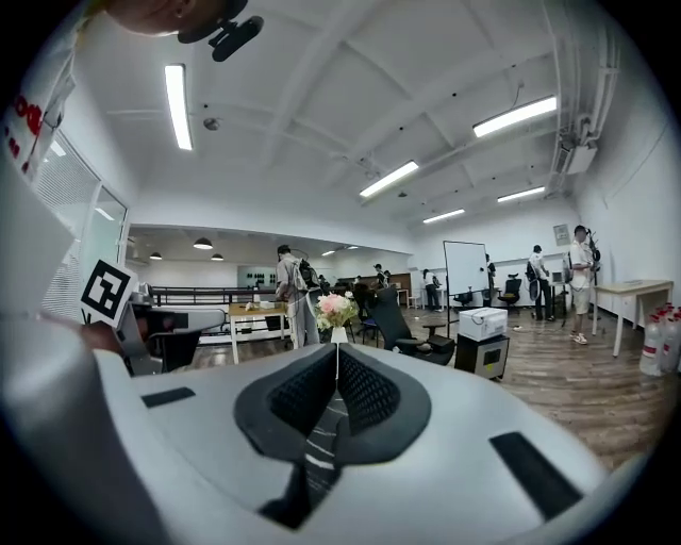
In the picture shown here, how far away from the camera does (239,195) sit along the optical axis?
2.715 m

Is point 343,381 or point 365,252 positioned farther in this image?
point 365,252

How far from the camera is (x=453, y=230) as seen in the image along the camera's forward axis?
15.109ft

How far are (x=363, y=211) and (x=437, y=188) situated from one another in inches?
87.83

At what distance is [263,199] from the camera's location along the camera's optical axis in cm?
300.2

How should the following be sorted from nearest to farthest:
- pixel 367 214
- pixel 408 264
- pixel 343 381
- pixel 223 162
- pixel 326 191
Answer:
pixel 343 381 < pixel 223 162 < pixel 326 191 < pixel 367 214 < pixel 408 264

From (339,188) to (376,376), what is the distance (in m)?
4.493

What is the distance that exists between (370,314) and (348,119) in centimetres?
303.0

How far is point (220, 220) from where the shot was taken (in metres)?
2.462

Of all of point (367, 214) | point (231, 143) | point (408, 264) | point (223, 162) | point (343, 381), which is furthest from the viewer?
point (408, 264)

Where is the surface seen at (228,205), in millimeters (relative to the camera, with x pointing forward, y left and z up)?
(2566, 2126, 1150)

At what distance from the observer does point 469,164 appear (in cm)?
257.7

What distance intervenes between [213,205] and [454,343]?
158.43 inches

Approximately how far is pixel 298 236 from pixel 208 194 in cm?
201.9

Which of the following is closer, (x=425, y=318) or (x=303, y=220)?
(x=303, y=220)

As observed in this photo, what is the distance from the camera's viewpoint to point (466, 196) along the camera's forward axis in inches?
147.37

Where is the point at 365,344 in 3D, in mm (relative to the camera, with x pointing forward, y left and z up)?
(2630, -448, -1376)

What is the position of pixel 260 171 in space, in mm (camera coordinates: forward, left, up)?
(3004, 1761, 2085)

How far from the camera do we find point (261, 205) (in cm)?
296.3

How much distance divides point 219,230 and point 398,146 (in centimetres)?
378.7

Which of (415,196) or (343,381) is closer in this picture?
(343,381)

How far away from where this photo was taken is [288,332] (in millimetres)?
2990

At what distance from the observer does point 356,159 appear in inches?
116.15
